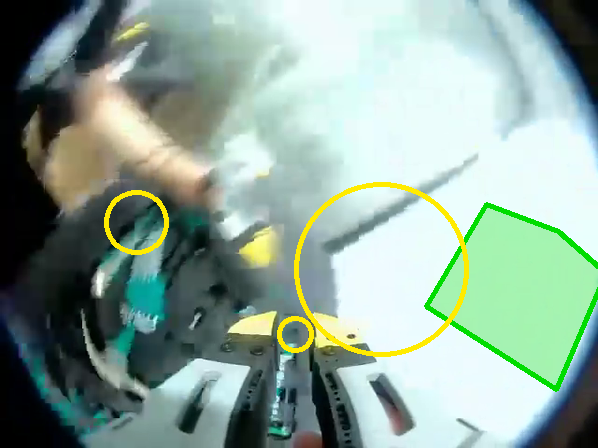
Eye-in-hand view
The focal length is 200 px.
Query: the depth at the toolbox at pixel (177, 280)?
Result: 23.4 centimetres
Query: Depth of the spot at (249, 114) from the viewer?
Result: 66.4 centimetres
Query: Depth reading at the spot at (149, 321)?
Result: 16.2 centimetres
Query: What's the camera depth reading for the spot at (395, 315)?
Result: 46.0 centimetres
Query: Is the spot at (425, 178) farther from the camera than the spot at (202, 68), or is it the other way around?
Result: the spot at (425, 178)
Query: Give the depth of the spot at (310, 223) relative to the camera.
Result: 93.9 centimetres
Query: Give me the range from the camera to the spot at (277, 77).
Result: 58.1 centimetres
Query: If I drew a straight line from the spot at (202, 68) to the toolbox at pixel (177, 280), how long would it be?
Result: 79.2 centimetres
